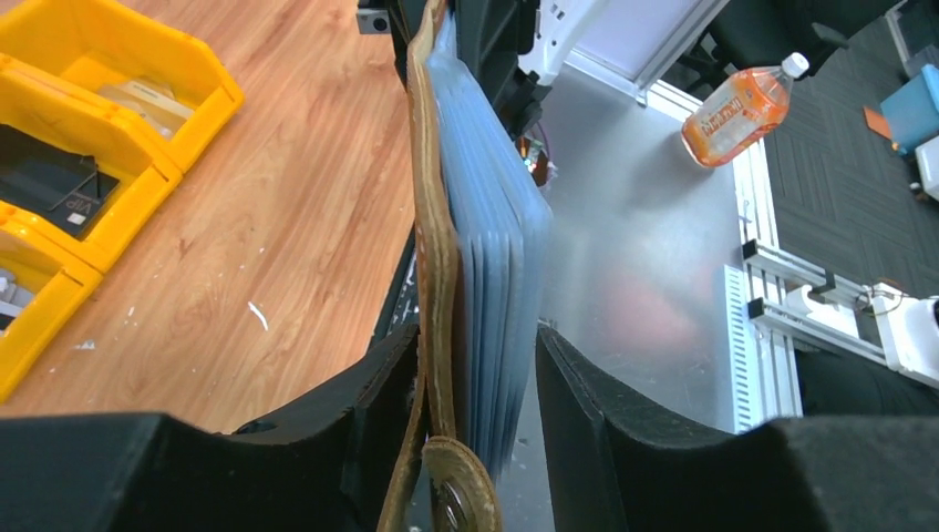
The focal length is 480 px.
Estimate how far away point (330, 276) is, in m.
0.51
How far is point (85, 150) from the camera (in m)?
0.46
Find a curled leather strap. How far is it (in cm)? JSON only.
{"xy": [457, 471], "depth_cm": 9.3}
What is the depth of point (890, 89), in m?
3.52
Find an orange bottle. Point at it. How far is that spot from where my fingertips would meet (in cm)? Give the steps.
Where the fingertips would meet: pixel (475, 330), depth: about 14.9 cm
Orange bottle: pixel (741, 113), depth: about 73.2 cm
Ahead = object depth - fingertip depth = 73.2 - 14.9 = 58.3 cm
Right of the fingertips: about 40.7 cm
Down from the fingertips: about -26.1 cm
Total distance = sqrt(ahead^2 + right^2 + down^2) = sqrt(58.3^2 + 40.7^2 + (-26.1)^2) = 75.7 cm
